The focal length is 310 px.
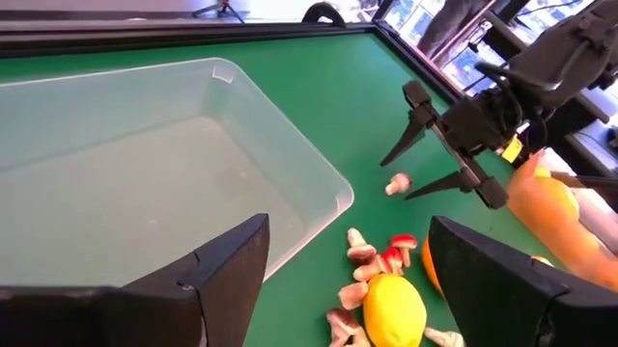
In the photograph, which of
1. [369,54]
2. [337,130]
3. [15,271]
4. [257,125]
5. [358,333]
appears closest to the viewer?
[15,271]

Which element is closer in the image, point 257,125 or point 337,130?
point 257,125

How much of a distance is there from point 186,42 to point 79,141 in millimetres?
204

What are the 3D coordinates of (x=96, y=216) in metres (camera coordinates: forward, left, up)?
(0.222, 0.154, -0.028)

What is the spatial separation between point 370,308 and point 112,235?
0.204 m

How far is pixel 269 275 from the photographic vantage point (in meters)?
0.244

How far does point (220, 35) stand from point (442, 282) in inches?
16.90

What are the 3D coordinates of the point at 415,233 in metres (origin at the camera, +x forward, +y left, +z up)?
(0.381, -0.127, -0.070)

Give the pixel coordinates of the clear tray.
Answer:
(146,164)

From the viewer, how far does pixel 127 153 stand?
0.856ft

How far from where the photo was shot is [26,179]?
214mm

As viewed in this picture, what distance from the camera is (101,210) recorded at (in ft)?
0.740

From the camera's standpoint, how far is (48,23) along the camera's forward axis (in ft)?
0.947

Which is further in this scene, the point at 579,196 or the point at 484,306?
the point at 579,196

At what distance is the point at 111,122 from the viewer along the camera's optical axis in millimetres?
255

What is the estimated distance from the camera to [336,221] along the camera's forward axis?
1.086 feet

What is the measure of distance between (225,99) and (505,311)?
0.976ft

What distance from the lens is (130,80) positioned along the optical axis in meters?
0.239
